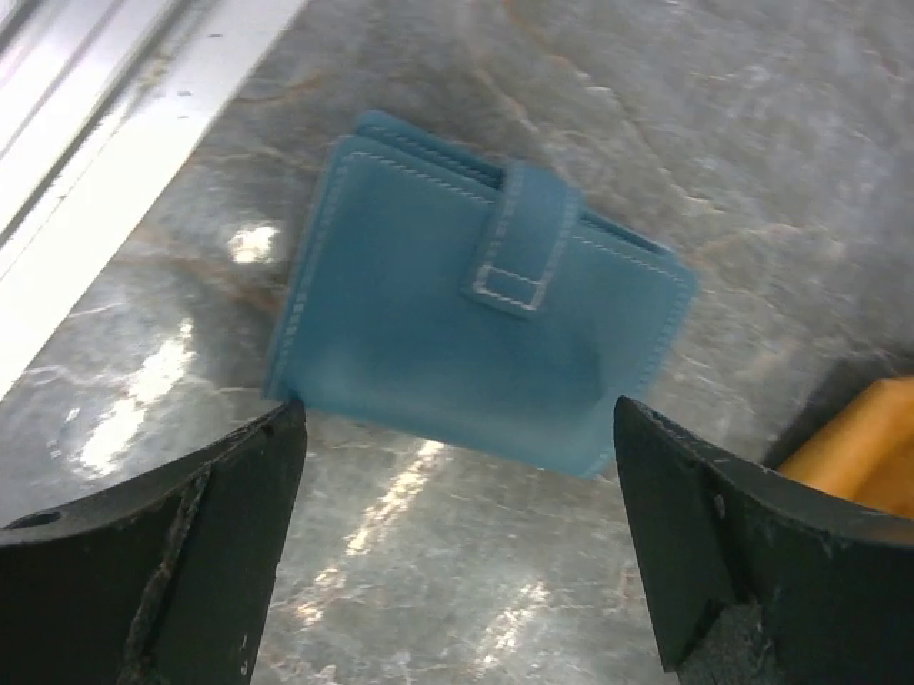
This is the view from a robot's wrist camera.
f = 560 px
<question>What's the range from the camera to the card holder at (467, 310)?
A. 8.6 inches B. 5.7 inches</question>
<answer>B</answer>
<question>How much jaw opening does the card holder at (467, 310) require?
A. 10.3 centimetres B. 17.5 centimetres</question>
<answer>A</answer>
